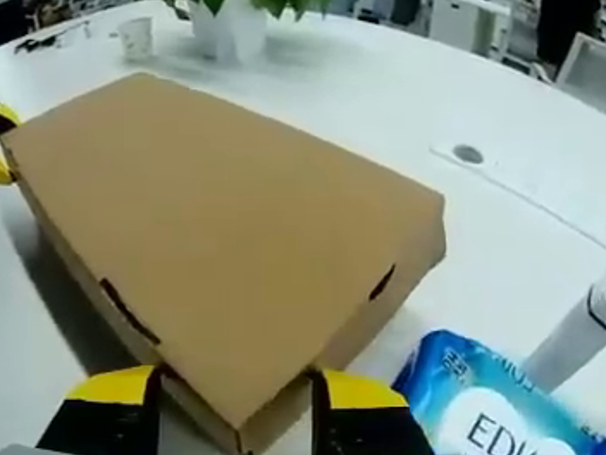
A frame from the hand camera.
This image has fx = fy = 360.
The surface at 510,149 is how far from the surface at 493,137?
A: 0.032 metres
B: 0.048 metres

A

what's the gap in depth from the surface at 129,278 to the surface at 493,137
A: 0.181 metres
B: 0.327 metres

B

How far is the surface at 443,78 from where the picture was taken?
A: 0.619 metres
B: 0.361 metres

A

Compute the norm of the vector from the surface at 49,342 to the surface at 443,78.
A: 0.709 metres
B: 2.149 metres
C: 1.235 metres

A

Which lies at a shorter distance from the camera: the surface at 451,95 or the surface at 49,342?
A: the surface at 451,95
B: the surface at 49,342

B

